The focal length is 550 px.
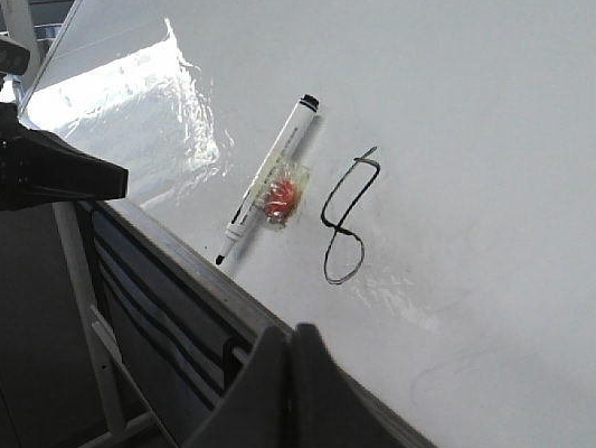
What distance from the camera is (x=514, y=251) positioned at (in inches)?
10.99

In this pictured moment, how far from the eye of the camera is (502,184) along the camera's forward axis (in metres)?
0.294

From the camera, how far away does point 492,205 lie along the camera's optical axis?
294 millimetres

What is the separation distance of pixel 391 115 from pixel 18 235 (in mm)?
899

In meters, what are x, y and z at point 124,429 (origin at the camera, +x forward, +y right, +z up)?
(1.337, -0.421, -0.498)

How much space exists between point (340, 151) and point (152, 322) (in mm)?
303

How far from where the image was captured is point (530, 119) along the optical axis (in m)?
0.295

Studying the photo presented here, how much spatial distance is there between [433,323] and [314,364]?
0.709 ft

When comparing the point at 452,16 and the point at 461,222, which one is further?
the point at 452,16

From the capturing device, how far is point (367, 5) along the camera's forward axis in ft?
1.332

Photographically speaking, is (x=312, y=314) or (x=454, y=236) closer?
(x=454, y=236)

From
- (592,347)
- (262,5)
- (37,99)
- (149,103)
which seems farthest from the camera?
(37,99)

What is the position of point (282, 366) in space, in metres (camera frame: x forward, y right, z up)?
(0.092, -0.003, -0.024)

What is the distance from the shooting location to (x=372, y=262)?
0.333 metres

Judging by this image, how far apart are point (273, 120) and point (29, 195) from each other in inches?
7.34

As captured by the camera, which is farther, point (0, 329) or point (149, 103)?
point (0, 329)

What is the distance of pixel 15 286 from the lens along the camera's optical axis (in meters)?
1.061

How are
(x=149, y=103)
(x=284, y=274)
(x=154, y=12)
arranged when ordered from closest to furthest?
(x=284, y=274)
(x=149, y=103)
(x=154, y=12)

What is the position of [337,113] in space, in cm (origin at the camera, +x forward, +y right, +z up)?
(39.3, 2.8, 7.9)

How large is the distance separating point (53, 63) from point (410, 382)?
770 millimetres

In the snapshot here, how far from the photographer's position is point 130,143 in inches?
23.26

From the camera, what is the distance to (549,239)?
27.0 centimetres

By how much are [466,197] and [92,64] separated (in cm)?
59.6
